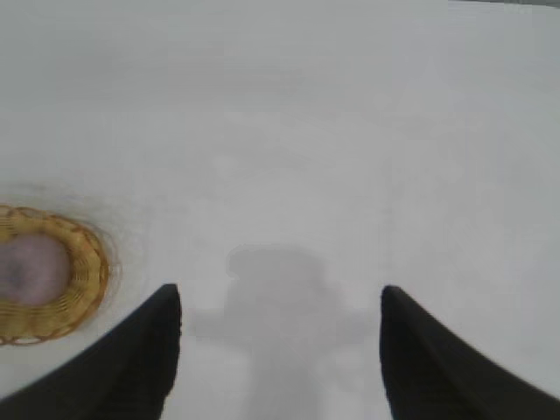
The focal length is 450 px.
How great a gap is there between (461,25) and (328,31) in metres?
0.150

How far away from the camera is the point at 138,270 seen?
43.7cm

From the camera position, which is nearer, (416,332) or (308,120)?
(416,332)

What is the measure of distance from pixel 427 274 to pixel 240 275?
184 mm

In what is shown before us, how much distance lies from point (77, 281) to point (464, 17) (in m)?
0.493

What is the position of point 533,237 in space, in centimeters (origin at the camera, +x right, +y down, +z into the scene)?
(25.2, 3.7, 45.6)

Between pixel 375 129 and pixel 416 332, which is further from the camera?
pixel 375 129

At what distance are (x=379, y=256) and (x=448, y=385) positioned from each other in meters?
0.373

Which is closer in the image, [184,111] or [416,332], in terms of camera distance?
[416,332]

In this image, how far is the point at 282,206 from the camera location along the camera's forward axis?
0.455m

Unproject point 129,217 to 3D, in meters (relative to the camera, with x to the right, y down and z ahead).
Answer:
(-0.152, 0.017, 0.448)

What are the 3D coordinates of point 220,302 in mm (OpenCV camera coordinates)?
(-60, 98, 432)

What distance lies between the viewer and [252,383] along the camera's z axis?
41.7 cm

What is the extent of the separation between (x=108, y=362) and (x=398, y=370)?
64mm

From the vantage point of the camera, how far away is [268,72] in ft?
1.602

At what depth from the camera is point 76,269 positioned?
419mm

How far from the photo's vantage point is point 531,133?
18.92 inches

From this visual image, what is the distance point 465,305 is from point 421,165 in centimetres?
14.5

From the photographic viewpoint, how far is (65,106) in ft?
1.550

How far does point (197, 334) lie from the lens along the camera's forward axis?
0.425 metres

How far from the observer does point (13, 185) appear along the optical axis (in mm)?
450
